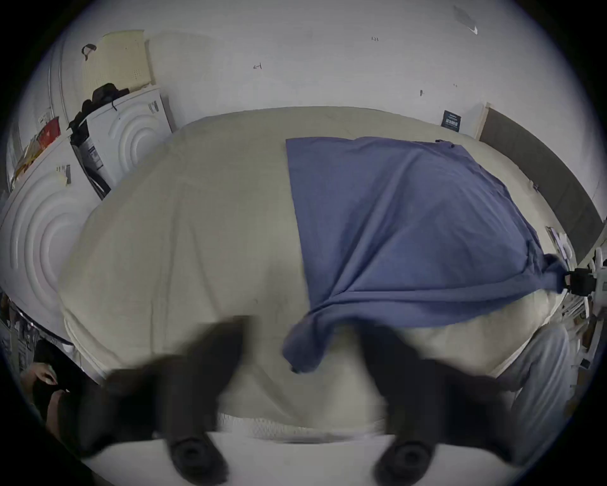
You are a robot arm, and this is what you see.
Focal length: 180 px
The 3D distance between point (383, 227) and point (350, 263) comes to 2.7 inches.
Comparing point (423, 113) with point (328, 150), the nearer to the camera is point (328, 150).
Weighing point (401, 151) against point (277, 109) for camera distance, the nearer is point (401, 151).
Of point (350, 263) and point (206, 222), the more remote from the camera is point (206, 222).
